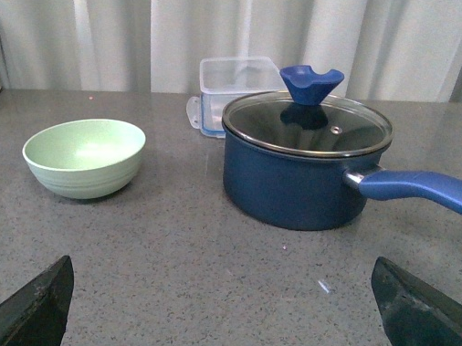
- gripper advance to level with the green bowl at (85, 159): 34.7 cm
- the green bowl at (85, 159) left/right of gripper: left
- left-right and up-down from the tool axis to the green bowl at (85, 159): 13.9 cm left, then 13.8 cm down
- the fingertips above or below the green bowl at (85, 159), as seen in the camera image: below
